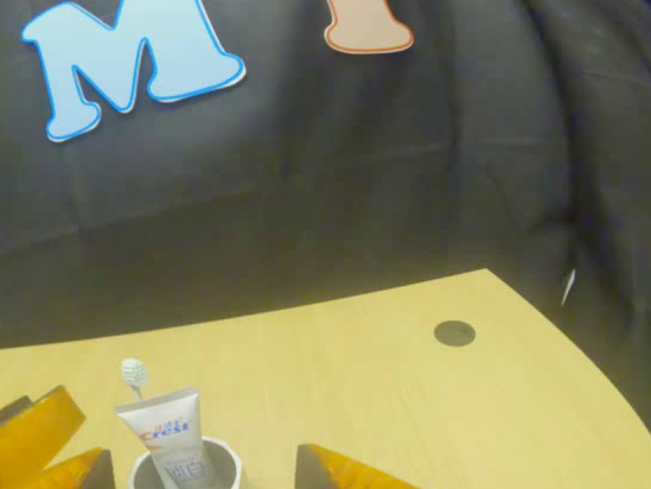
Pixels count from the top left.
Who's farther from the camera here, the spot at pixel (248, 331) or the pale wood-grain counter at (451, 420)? The spot at pixel (248, 331) is the farther one.
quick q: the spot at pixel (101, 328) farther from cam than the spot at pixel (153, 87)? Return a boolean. True
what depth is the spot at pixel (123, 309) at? 579 millimetres, roughly.
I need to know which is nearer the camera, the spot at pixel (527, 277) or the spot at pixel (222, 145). I'd say the spot at pixel (222, 145).
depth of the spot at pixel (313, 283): Around 625 millimetres.
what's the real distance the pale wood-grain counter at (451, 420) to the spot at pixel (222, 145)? About 487 millimetres, straight-line.
